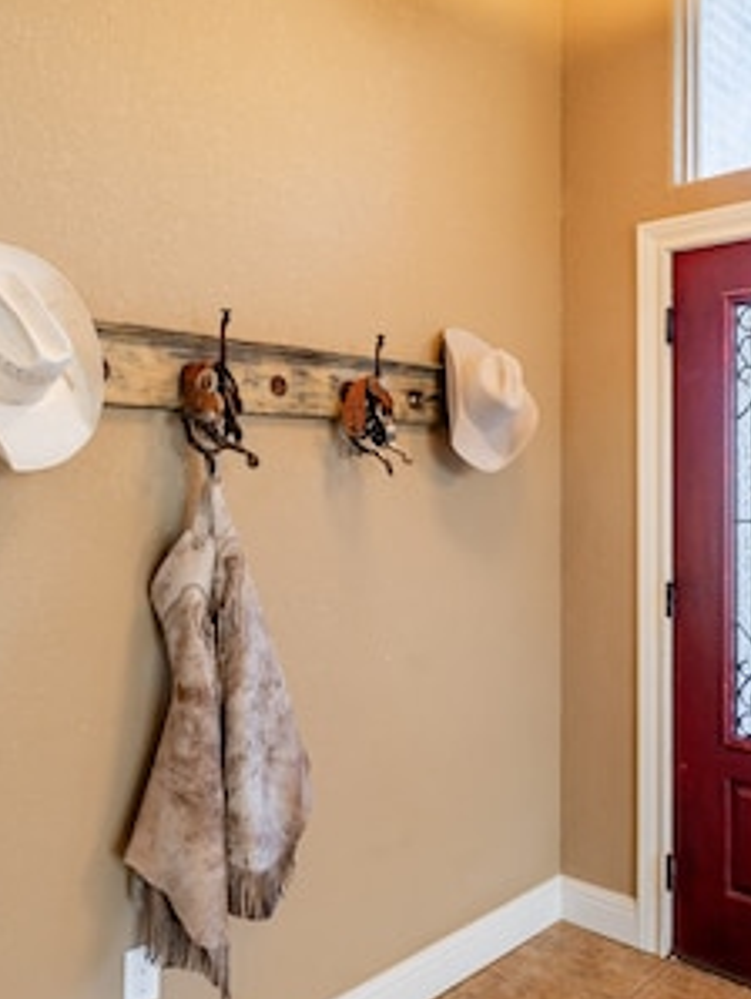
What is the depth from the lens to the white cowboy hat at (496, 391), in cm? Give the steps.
Opposite edges: (470, 331), (482, 473)
Real size across the view: about 35.7 cm
Size in the image = sqrt((482 - 470)^2 + (473 - 331)^2) = 143 px
Focal length: about 890 px
Distance from the camera = focal length * real size / size in the image = 890 * 35.7 / 143 = 222.2 cm
